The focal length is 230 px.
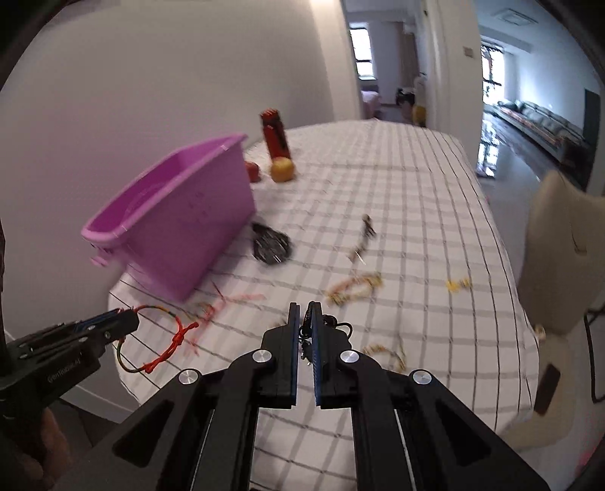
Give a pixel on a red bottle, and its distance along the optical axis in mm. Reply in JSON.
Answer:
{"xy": [275, 134], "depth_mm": 665}

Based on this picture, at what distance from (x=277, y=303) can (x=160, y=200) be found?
22.9 cm

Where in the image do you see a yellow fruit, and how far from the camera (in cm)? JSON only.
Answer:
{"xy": [283, 169], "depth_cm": 58.5}

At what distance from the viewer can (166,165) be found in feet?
1.59

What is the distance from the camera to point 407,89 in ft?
10.88

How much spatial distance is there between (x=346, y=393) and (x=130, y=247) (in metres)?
0.32

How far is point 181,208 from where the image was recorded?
0.32 meters

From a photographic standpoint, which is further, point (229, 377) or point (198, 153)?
point (198, 153)

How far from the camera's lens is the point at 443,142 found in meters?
0.69

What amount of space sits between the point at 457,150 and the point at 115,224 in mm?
1045

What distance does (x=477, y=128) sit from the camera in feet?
4.73

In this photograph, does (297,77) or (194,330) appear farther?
(297,77)

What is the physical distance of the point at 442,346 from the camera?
241mm

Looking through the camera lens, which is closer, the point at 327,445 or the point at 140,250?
the point at 327,445

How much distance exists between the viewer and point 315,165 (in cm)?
65.8

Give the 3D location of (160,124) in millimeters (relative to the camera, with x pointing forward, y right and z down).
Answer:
(530, -441, -411)

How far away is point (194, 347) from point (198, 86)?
838 millimetres

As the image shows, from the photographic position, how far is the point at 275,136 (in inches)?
26.38

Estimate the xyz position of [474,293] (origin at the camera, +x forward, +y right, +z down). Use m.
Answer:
(0.279, 0.258, 0.054)
